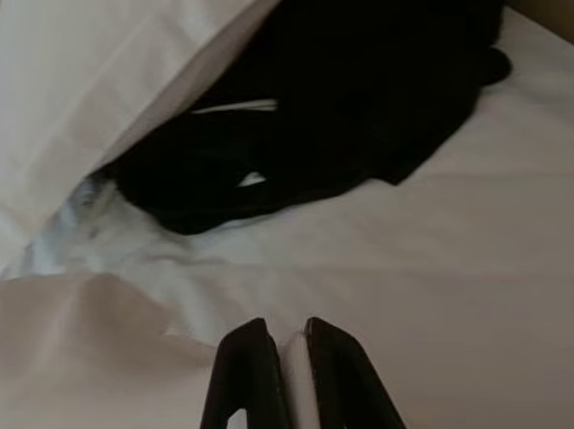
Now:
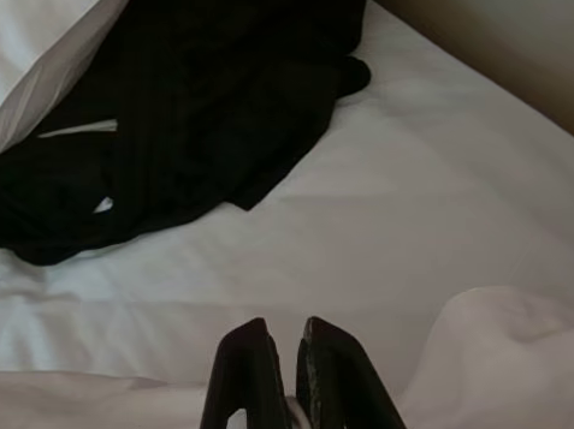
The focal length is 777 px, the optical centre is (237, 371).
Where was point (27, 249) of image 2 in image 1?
[176, 217]
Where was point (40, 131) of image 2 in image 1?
[196, 107]
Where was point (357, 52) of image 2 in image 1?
[498, 45]
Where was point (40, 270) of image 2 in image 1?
[186, 239]
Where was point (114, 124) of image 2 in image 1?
[271, 103]
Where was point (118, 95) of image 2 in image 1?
[273, 77]
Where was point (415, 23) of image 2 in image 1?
[546, 23]
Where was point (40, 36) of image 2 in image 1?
[218, 13]
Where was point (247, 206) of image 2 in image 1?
[394, 182]
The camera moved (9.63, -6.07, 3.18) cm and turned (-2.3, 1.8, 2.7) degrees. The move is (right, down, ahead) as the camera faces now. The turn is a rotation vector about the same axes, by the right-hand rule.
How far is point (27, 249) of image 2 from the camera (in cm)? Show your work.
Match in image 1: (176, 217)
Lens distortion: small
With the camera's turn undone = (176, 217) rotated by (2.3, -1.8, -2.7) degrees = (143, 187)
Parallax in x = 143 - 27 = 116 px
Pixels from centre = 143 - 237 = -94 px
Depth = (focal length × move right - pixels from centre × move ahead) / parallax = (777 × 9.63 - (-94) × 3.18) / 116 = (7482.51 - (-298.92)) / 116 = 7781.43 / 116 = 67.1 cm
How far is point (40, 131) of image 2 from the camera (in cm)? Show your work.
Match in image 1: (196, 107)
Lens distortion: small
With the camera's turn undone = (196, 107) rotated by (2.3, -1.8, -2.7) degrees = (157, 74)
Parallax in x = 157 - 40 = 117 px
Pixels from centre = 157 - 237 = -80 px
Depth = (focal length × move right - pixels from centre × move ahead) / parallax = (777 × 9.63 - (-80) × 3.18) / 117 = (7482.51 - (-254.4)) / 117 = 7736.91 / 117 = 66.1 cm
